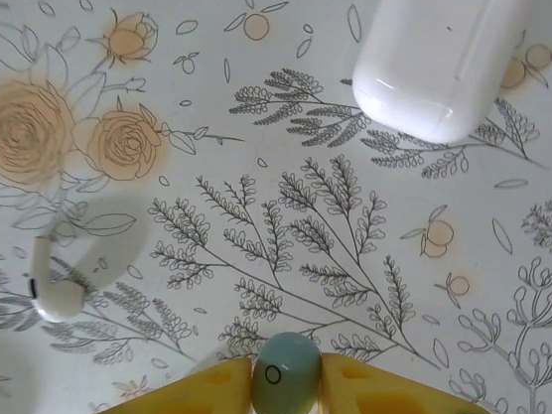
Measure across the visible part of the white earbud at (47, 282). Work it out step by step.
True size ≈ 2.6 cm
Opposite edges: (32, 259), (72, 317)
Size in pixels = √((72 - 32)² + (317 - 259)²) = 70 px
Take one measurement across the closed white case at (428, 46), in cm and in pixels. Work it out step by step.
True size ≈ 4.3 cm
Opposite edges: (371, 24), (503, 75)
Size in pixels = √((503 - 371)² + (75 - 24)²) = 142 px
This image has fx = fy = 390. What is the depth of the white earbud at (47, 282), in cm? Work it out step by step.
Distance = focal length · true size / size in pixels = 390 · 2.6 / 70 = 14.5 cm
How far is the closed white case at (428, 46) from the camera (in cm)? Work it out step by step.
Distance = focal length · true size / size in pixels = 390 · 4.3 / 142 = 11.8 cm
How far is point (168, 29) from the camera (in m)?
0.142
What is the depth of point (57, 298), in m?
0.141
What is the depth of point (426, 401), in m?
0.067
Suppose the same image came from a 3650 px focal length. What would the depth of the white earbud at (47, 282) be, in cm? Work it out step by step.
Distance = focal length · true size / size in pixels = 3650 · 2.6 / 70 = 135.6 cm
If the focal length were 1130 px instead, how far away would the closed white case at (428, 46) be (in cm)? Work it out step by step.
Distance = focal length · true size / size in pixels = 1130 · 4.3 / 142 = 34.2 cm
